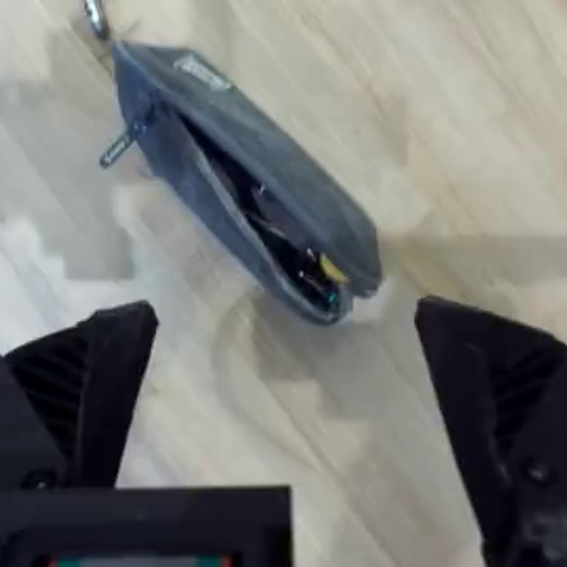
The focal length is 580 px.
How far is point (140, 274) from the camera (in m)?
0.449
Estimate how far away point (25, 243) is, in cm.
45.7
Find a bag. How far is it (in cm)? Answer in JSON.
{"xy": [243, 166], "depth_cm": 35.1}
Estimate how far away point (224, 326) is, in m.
0.444
